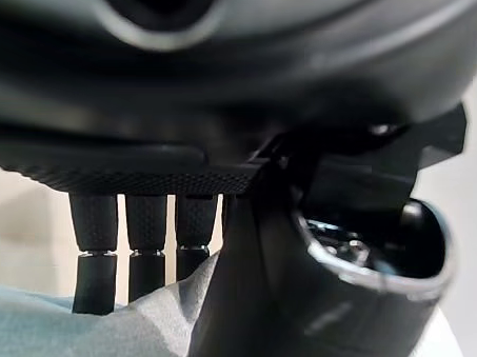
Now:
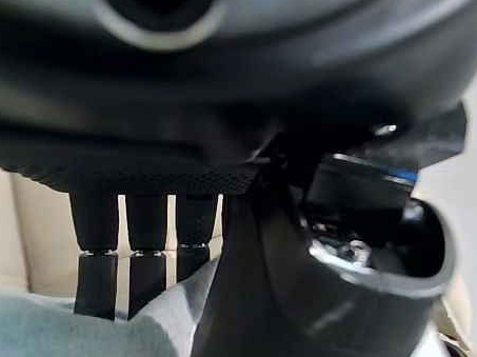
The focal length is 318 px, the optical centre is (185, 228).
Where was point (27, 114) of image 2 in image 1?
on the gripper
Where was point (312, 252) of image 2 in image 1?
on the gripper
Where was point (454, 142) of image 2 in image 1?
on the gripper
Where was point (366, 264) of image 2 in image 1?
on the gripper
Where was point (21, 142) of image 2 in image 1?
on the gripper
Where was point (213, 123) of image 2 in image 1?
on the gripper
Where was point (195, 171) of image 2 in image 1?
on the gripper
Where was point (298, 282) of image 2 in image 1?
on the gripper
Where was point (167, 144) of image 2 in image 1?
on the gripper
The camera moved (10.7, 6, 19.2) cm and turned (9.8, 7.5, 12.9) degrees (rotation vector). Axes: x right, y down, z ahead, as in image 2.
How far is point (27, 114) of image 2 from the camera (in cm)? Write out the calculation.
In image 1: it moves with the camera, so can't triangulate
Depth by eye ≈ 5.9 cm
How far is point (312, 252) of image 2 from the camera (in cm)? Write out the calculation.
In image 1: it moves with the camera, so can't triangulate
Depth by eye ≈ 6.9 cm
